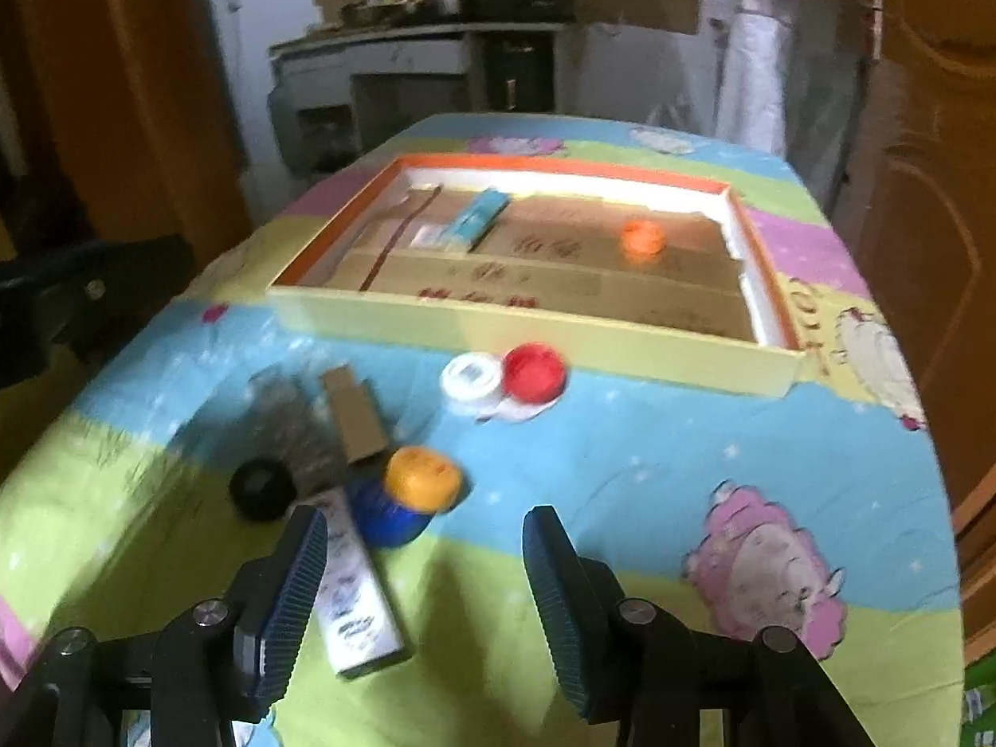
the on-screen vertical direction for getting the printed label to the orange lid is up
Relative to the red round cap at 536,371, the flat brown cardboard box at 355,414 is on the left in the image.
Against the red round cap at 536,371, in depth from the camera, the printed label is closer.
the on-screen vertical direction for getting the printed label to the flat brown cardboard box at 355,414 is up
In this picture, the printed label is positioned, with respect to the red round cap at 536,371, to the left.
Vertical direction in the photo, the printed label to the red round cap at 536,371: up.
